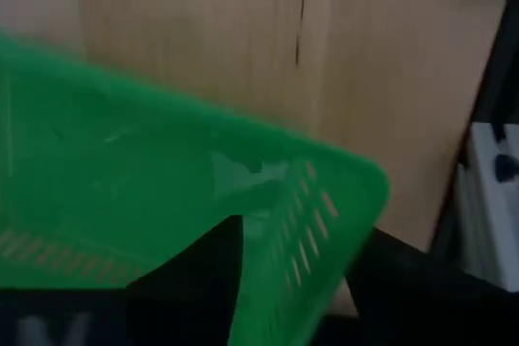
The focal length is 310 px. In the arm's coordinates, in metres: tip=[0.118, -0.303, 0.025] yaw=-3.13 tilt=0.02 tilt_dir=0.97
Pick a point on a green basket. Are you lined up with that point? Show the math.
Green basket: pixel (109, 166)
Going straight down, the gripper lands at: (289, 190)
Error right in the image ≈ -0.087 m
Error up in the image ≈ 0.009 m
Image right, in the arm's axes = (cos(yaw), sin(yaw)) = (cos(-3.13), sin(-3.13)) = (-1.000, -0.012)
Image up, in the arm's axes = (-sin(yaw), cos(yaw)) = (0.012, -1.000)
Move = error right × image right + error up × image up = -0.087 × (-1.000, -0.012) + 0.009 × (0.012, -1.000) = (0.087, -0.008) m
Target = tip + move = (0.118, -0.303) + (0.087, -0.008) = (0.205, -0.311) m
Distance to move = √(0.087² + (-0.008)²) = 0.087 m
Lined up (within 0.02 m)? 0.087 ≥ 0.02, so no
